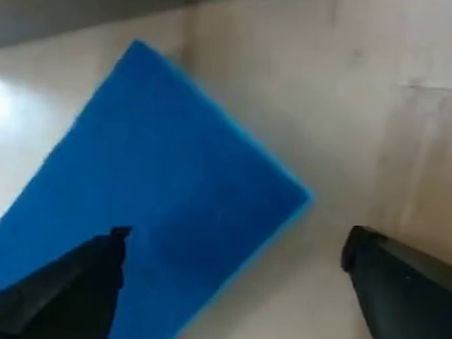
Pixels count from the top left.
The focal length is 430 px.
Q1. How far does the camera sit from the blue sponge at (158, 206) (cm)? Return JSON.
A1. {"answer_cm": 10.7}

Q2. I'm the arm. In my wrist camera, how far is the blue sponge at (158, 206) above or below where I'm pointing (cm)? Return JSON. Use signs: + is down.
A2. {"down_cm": -1.1}

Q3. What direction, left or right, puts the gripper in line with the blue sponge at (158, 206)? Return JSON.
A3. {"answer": "left"}

